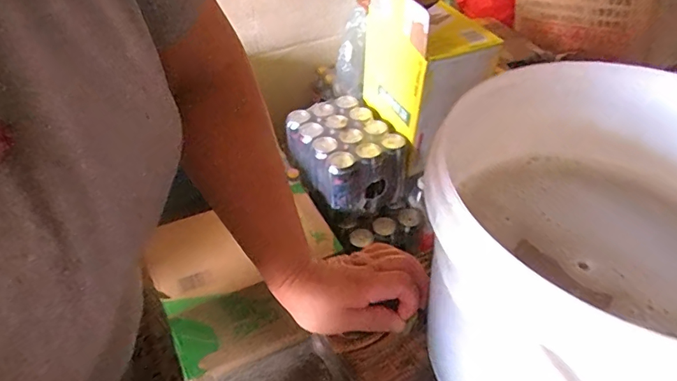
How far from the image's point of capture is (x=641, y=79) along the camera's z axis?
0.33 metres

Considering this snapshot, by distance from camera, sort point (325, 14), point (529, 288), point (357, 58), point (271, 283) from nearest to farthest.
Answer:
point (529, 288) < point (271, 283) < point (357, 58) < point (325, 14)

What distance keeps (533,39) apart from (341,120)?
54.0 centimetres

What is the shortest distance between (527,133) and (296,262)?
21.3 cm

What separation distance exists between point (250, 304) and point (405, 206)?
436 mm

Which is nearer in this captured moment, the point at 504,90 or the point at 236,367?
the point at 504,90

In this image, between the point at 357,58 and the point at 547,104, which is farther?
the point at 357,58

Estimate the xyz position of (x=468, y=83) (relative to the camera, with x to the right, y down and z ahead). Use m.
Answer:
(0.258, -0.213, 0.940)

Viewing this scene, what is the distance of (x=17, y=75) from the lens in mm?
199

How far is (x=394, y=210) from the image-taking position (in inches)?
45.01

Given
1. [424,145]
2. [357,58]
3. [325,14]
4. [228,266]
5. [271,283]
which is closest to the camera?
[271,283]

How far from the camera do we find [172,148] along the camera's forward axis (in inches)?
11.93

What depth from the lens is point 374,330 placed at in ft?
1.28

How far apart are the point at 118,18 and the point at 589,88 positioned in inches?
12.29

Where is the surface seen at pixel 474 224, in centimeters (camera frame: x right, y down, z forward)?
(6.5, 1.6, 22.6)

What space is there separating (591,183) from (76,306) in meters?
0.35

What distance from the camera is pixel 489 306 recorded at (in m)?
0.24

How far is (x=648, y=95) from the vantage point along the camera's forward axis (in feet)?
1.09

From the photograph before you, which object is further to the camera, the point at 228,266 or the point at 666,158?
the point at 228,266

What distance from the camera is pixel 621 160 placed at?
1.169 ft

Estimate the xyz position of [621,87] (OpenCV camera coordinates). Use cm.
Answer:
(20.1, -7.3, 33.6)

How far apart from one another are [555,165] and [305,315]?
23.5 cm

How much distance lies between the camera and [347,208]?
41.73 inches
